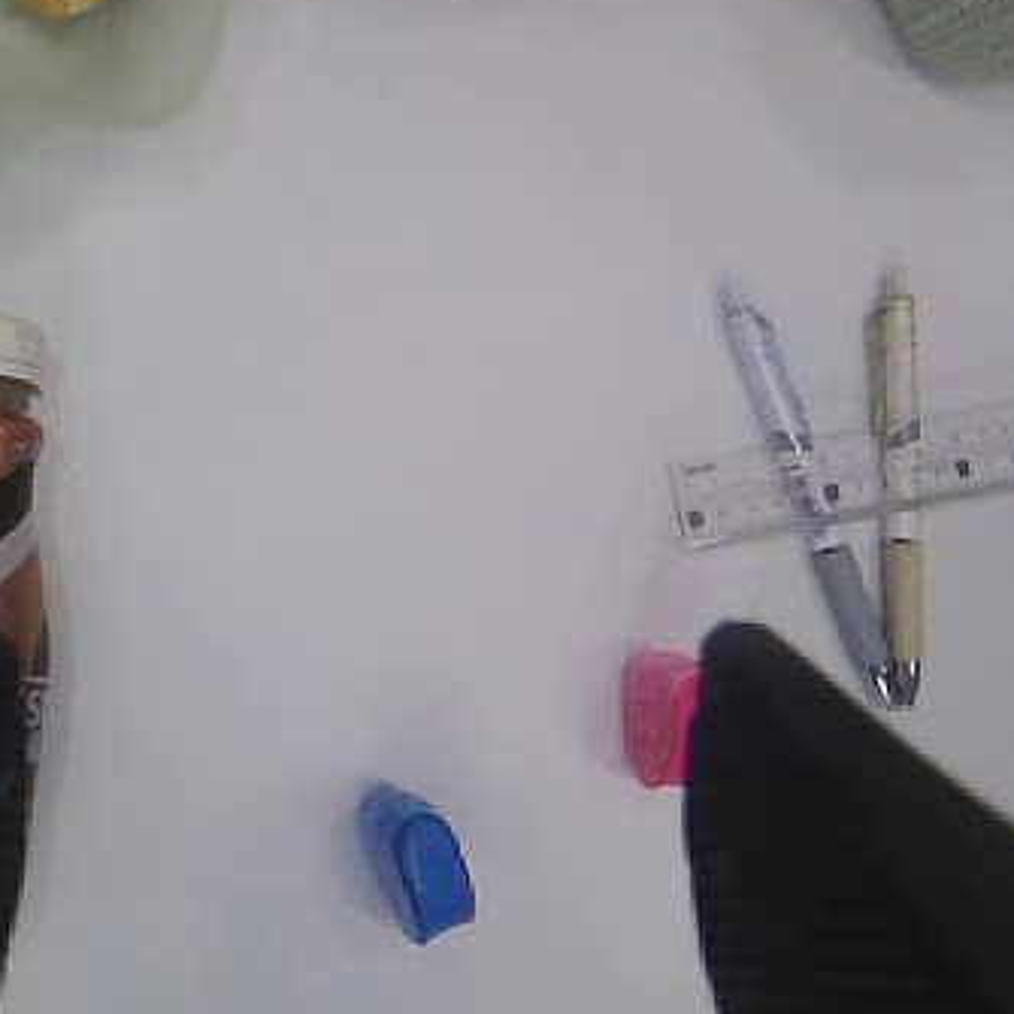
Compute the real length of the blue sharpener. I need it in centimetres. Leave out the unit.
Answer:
4.6
